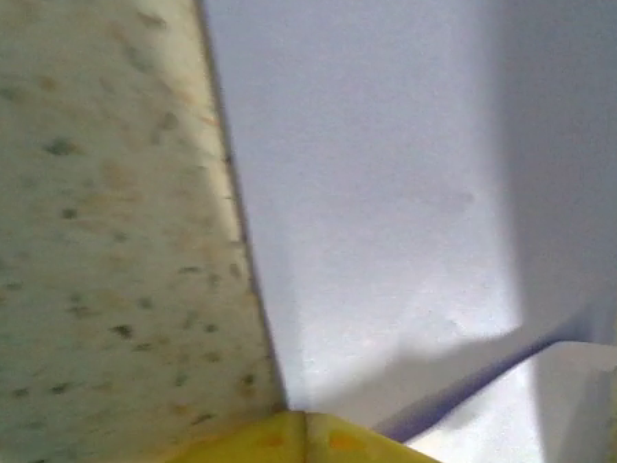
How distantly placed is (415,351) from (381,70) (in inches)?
2.12

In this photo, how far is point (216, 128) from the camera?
79mm

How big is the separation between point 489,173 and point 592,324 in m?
0.061

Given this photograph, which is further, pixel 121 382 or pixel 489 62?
pixel 489 62

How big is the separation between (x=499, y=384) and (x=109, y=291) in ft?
0.294

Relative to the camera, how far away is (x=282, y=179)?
0.086 metres

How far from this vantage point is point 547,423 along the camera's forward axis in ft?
0.445

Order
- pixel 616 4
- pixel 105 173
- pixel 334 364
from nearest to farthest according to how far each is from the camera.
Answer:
pixel 105 173 → pixel 334 364 → pixel 616 4

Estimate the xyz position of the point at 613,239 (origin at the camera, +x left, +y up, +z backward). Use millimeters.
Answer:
(-79, -2, -140)

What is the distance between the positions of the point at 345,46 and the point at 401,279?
0.141 ft

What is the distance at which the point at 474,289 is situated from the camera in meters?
0.113

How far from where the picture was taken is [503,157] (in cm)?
11.2

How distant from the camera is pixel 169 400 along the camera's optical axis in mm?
81

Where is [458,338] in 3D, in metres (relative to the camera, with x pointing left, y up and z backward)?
(-0.032, -0.023, -0.113)

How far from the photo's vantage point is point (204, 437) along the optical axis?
85 millimetres

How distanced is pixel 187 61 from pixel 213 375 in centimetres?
4.8

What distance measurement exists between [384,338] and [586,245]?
0.214 ft

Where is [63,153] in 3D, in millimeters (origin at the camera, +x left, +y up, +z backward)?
(32, 10, -68)

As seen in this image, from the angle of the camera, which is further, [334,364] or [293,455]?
[334,364]

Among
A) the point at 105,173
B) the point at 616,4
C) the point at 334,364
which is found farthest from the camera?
the point at 616,4

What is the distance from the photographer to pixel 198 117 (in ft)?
0.254

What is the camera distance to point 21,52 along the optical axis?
6.4cm
